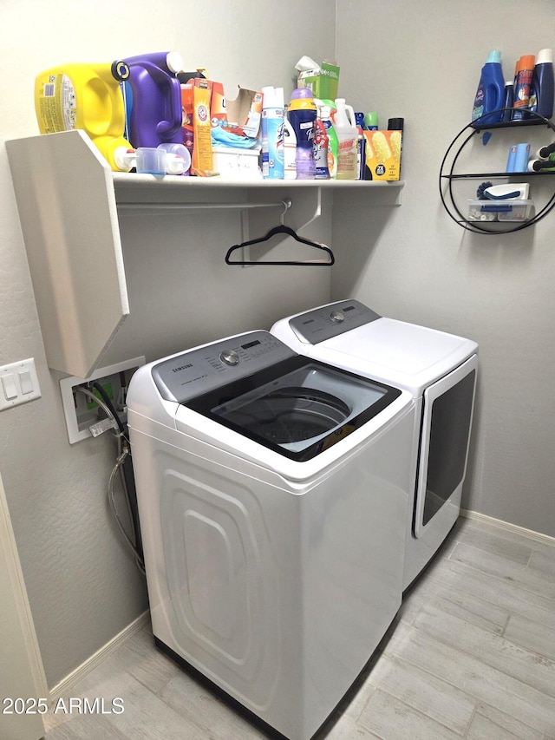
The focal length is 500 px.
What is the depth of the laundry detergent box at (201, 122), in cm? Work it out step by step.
Edge pixels: (202, 80), (202, 176)
Actual size ≈ 26.8 cm
Size in pixels = 176 − 80 = 96 px
Depth = focal length × actual size ÷ size in pixels = 500 × 26.8 ÷ 96 = 139.6 cm
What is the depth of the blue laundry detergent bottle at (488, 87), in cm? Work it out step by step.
Edge pixels: (496, 50), (485, 124)
Actual size ≈ 27.7 cm
Size in pixels = √((496 − 485)² + (124 − 50)²) = 75 px
Depth = focal length × actual size ÷ size in pixels = 500 × 27.7 ÷ 75 = 184.7 cm
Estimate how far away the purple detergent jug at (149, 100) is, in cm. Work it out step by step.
Edge pixels: (152, 52), (154, 148)
Actual size ≈ 24.3 cm
Size in pixels = √((154 − 152)² + (148 − 52)²) = 96 px
Depth = focal length × actual size ÷ size in pixels = 500 × 24.3 ÷ 96 = 126.6 cm
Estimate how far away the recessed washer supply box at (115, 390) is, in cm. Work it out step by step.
Edge pixels: (59, 386), (145, 361)
Actual size ≈ 28.4 cm
Size in pixels = √((145 − 59)² + (386 − 361)²) = 90 px
Depth = focal length × actual size ÷ size in pixels = 500 × 28.4 ÷ 90 = 157.8 cm
